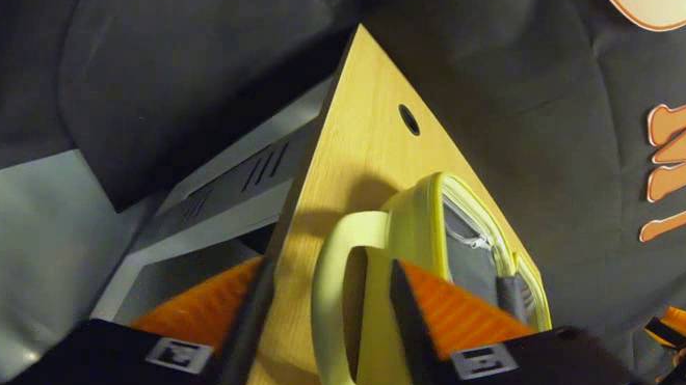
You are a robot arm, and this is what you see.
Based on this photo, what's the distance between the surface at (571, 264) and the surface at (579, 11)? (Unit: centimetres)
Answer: 73.4 centimetres
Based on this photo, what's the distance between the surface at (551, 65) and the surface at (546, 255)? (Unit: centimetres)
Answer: 57.6 centimetres
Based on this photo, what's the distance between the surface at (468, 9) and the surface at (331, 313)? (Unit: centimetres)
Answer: 51.7 centimetres
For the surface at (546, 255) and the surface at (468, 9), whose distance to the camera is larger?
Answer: The surface at (546, 255)
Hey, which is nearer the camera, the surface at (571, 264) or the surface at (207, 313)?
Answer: The surface at (207, 313)
